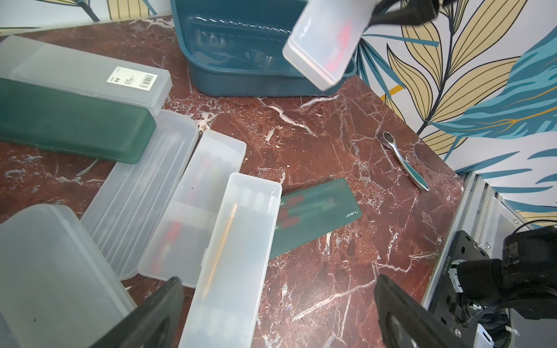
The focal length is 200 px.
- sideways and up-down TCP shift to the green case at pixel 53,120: 26.6 centimeters left; 3.6 centimeters up.
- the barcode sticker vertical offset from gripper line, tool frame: 7.7 centimeters up.
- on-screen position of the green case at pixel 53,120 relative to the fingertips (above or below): Above.
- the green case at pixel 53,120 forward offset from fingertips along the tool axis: 17.0 centimeters.
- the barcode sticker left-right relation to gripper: Left.
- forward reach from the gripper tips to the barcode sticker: 24.6 centimeters.
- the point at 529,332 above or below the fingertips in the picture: Below.
